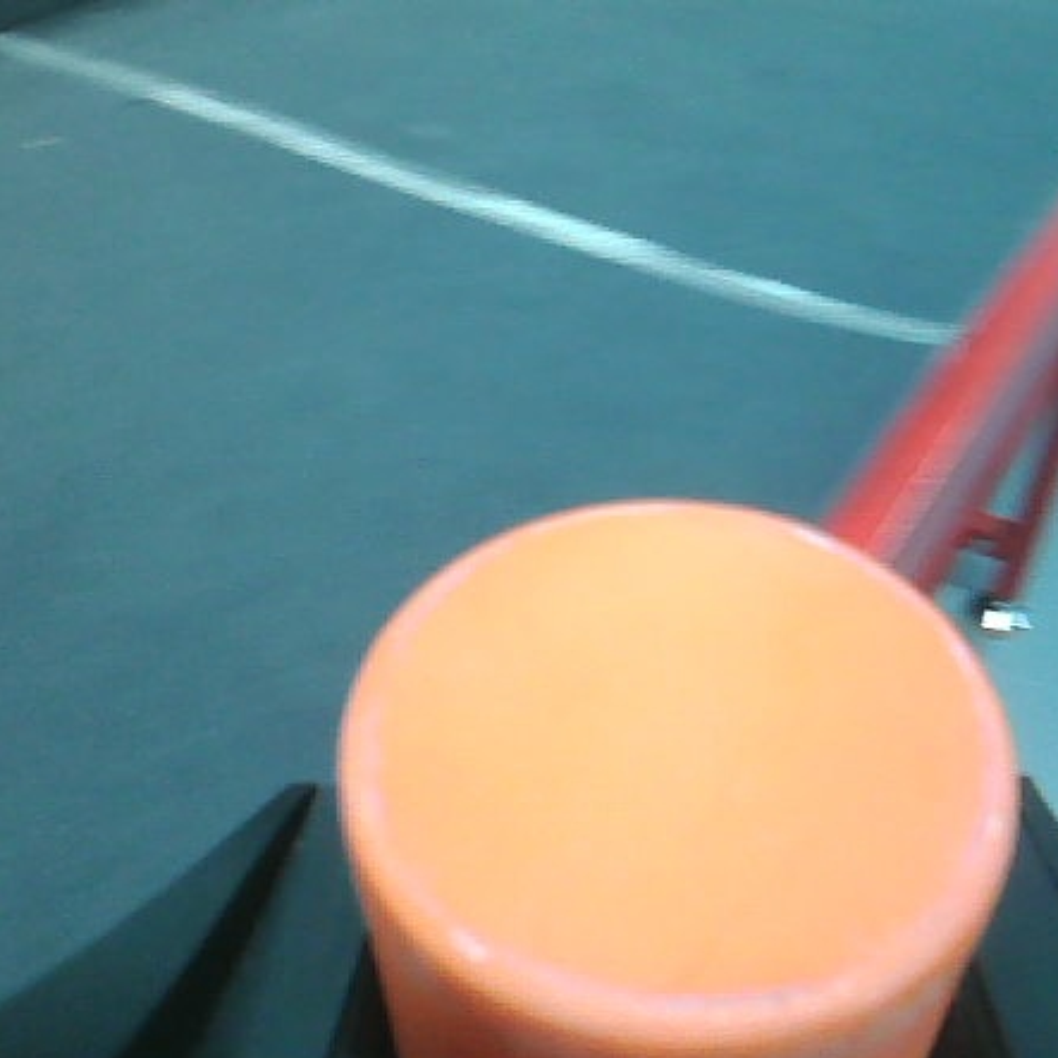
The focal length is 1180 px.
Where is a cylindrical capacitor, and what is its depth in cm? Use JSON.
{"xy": [681, 763], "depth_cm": 8.7}
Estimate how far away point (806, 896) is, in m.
0.08
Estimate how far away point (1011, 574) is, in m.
1.53
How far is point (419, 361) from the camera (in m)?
0.64
